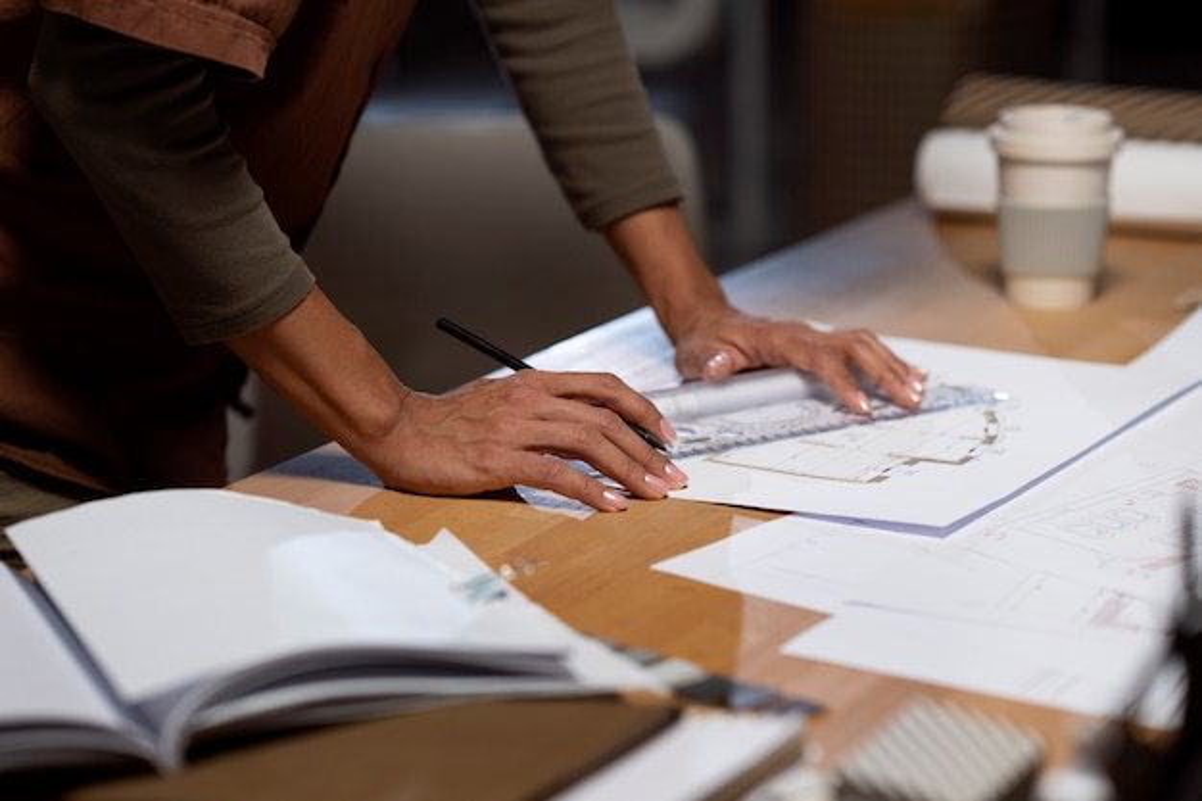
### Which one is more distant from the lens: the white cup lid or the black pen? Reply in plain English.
My answer is the white cup lid.

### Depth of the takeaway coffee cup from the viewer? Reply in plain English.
Around 1.78 meters.

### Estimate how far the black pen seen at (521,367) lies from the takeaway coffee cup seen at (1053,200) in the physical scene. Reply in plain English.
0.47 meters or so.

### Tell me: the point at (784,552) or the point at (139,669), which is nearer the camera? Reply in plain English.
It looks like the point at (139,669) is nearer.

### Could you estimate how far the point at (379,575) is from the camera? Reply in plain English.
That's 1.17 meters.

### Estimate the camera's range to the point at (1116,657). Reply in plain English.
1.19 meters or so.

